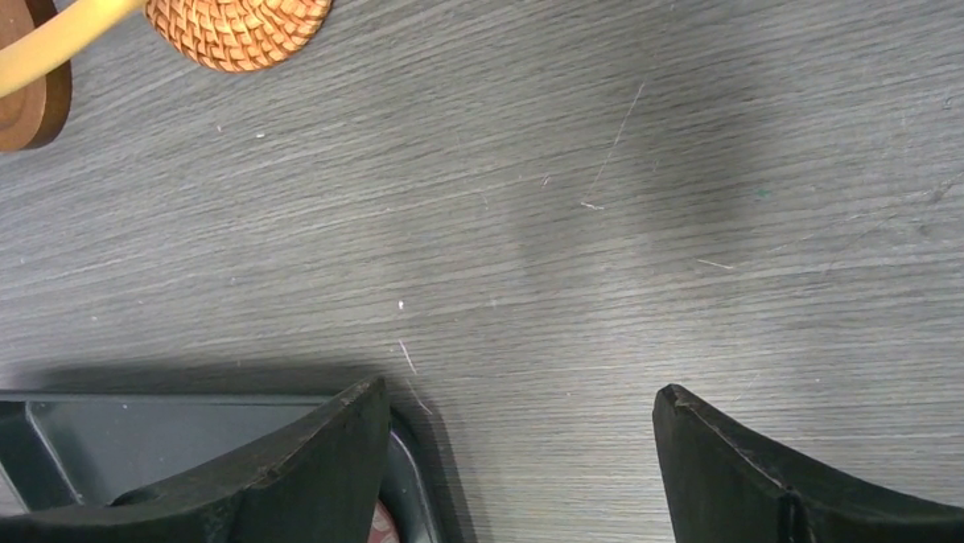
Along where the gripper points, the separation between its tips and the brown coaster at column 23, row 118 is 16.3 cm.
With respect to the fingers, the brown coaster at column 23, row 118 is located on the left.
